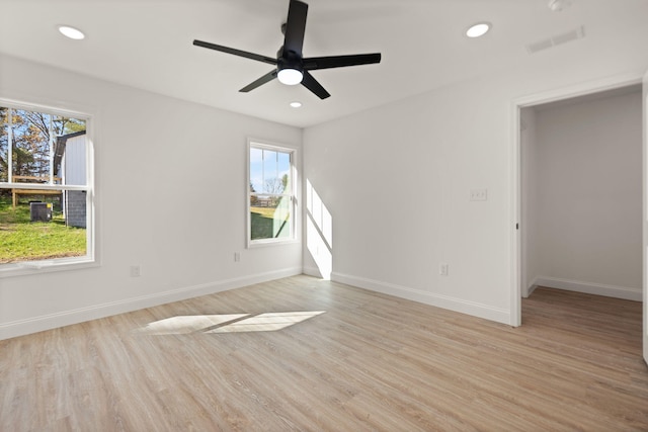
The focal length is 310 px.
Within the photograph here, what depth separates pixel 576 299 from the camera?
3.89 m

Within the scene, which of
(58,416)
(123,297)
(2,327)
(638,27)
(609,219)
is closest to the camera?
(58,416)

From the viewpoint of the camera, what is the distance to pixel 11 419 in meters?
1.74

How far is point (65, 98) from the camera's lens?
3.07 metres

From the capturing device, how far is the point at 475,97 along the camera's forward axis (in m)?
3.31

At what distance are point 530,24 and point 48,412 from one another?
13.4ft

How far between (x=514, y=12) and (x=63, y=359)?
13.9 ft

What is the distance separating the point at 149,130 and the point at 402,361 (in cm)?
362

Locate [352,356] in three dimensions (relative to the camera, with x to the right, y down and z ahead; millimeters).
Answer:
(229, 1119, 2457)

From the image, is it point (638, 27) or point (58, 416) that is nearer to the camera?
point (58, 416)

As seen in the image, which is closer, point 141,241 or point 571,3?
point 571,3

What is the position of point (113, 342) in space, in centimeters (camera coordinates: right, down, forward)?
(-183, 110, 269)

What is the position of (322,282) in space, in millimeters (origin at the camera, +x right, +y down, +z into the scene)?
(-23, 1021, 4719)

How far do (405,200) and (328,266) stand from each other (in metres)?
1.69

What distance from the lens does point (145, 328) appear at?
2992mm

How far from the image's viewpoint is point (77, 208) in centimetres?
324

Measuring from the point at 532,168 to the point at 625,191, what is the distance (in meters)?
1.06

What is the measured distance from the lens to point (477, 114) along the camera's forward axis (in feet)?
10.8

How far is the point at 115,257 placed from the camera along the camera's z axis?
3.39 metres

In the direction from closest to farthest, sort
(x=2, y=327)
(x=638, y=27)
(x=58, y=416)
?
(x=58, y=416) < (x=638, y=27) < (x=2, y=327)

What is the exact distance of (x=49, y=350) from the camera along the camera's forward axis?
2.55 m

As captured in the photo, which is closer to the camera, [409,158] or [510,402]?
[510,402]

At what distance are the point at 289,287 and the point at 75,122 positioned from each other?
124 inches
